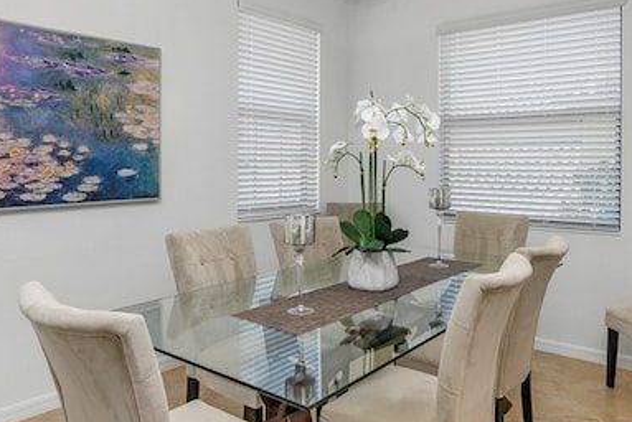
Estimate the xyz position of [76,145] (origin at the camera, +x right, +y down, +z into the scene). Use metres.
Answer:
(-1.26, -0.35, 2.79)

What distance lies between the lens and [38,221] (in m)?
2.73

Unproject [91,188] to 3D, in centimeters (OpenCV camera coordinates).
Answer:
(-121, -13, 288)

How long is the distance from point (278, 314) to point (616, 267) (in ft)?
8.02

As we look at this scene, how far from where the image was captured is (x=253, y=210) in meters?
3.87

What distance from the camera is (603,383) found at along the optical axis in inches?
124

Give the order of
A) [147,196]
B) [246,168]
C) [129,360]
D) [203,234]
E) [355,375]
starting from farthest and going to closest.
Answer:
[246,168], [147,196], [203,234], [355,375], [129,360]

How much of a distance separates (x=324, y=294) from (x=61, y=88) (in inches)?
67.5

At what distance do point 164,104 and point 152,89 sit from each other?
13cm

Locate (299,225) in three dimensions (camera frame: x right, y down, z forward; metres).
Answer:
(-0.06, 0.05, 1.98)

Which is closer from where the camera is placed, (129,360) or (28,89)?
(129,360)

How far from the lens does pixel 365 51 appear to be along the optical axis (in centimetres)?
443

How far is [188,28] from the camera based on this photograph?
3304 millimetres

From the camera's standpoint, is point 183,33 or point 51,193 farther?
point 183,33

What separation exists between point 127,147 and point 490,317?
2.25 metres

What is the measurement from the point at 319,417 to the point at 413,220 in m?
2.62

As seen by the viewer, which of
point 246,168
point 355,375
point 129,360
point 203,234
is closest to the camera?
point 129,360

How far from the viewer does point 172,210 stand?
332 cm

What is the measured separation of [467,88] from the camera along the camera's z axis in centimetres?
389

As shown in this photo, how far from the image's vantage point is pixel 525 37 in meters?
3.57

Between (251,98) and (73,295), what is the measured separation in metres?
1.74

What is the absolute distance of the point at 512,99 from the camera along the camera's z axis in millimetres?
3689

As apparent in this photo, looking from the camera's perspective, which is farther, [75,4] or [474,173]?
[474,173]
